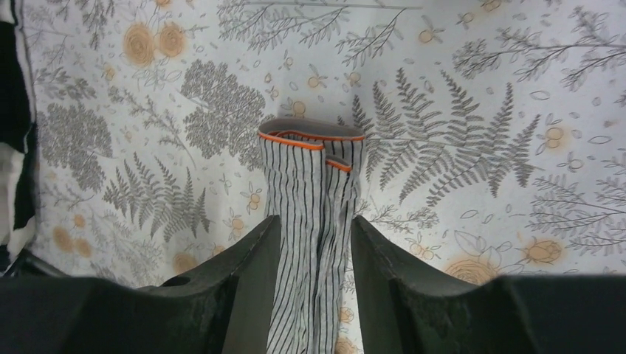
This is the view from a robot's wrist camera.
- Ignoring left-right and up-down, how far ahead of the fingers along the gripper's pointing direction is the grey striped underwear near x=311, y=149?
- ~88 mm
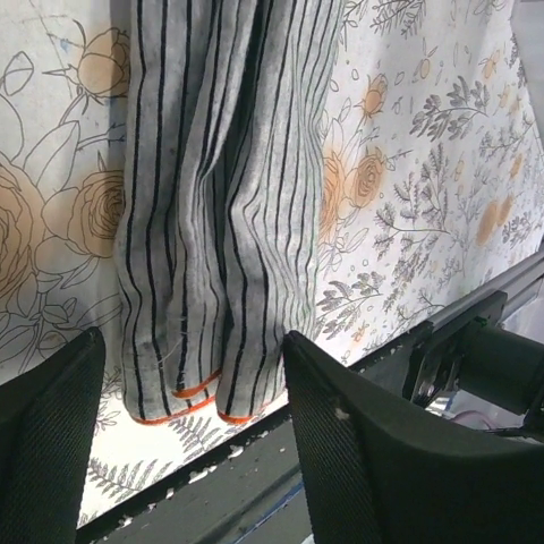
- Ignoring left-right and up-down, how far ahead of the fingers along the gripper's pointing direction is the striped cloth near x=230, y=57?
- ~51 mm
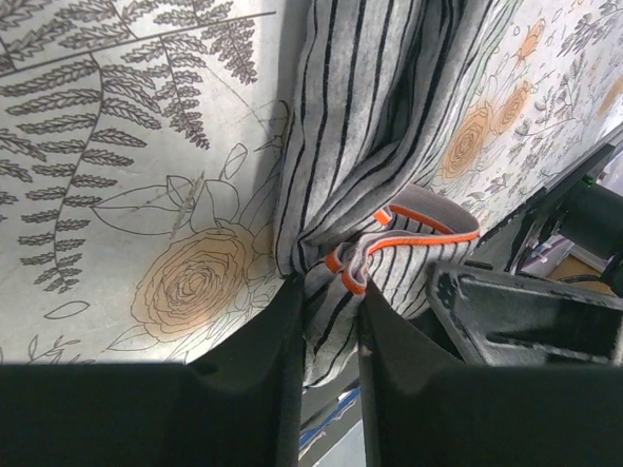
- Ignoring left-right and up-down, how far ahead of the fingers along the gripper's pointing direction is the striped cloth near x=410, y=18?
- ~36 mm
